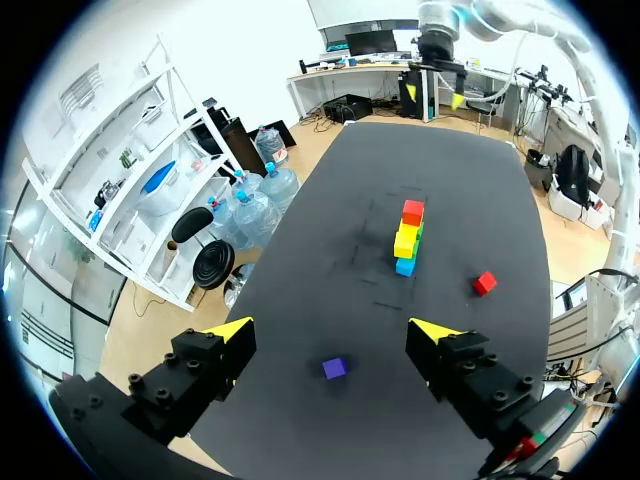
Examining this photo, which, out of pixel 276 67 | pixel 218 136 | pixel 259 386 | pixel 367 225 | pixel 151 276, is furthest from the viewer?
pixel 276 67

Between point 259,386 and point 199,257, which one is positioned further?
point 199,257

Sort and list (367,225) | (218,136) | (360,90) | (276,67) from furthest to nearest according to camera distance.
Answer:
(360,90), (276,67), (218,136), (367,225)

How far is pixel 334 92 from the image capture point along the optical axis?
2676 millimetres

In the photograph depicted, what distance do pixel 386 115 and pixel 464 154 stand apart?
2117 millimetres

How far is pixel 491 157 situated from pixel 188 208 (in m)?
1.838

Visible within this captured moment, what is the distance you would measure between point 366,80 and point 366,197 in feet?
9.593

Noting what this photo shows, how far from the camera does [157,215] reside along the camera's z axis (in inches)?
44.12

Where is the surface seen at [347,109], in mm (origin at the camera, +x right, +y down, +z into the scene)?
(207, -1553, 2061)

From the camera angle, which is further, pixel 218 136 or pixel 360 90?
pixel 360 90

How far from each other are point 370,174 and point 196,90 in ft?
6.279

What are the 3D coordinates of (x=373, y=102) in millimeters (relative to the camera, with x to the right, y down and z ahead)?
(615, -1987, 2418)

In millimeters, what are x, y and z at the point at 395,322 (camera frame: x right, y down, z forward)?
(114, 135, 335)

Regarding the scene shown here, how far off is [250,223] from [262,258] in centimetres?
79.7

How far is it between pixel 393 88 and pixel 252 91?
1.906 m

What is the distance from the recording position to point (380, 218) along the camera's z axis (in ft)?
1.521

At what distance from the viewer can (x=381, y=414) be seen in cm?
25.1

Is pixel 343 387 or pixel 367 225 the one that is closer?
pixel 343 387

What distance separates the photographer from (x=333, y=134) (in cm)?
215.0

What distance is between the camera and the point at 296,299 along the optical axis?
1.332 feet

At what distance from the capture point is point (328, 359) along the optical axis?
327 millimetres

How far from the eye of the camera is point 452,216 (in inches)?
16.41

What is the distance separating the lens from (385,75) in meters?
2.149
